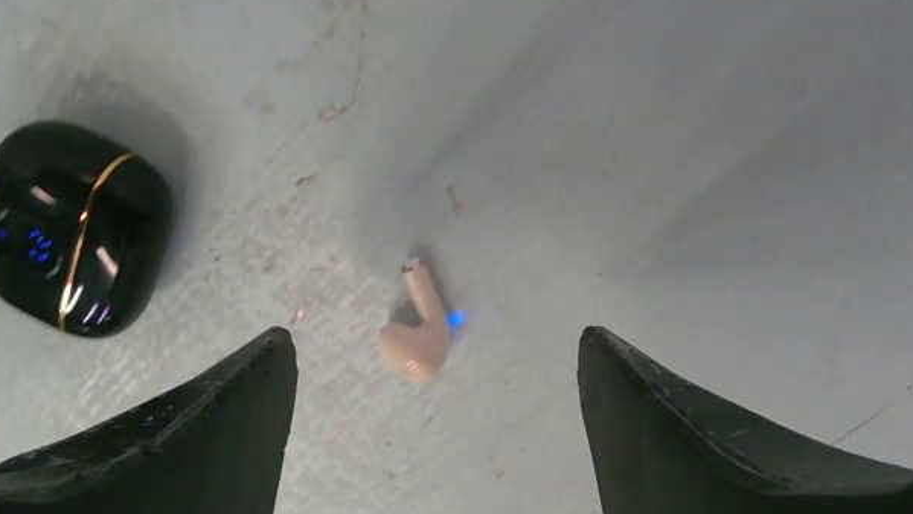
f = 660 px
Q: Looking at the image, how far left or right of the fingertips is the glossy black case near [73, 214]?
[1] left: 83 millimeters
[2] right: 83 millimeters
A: [1]
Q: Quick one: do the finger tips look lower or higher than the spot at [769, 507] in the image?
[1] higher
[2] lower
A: [1]
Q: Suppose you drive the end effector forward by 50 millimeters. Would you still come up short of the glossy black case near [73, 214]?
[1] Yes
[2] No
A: [2]
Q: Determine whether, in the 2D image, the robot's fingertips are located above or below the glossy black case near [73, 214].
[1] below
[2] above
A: [1]
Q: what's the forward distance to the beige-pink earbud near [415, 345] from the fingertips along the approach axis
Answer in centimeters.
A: 0.9 centimeters
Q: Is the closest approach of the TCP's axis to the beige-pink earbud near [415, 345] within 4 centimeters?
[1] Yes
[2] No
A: [1]
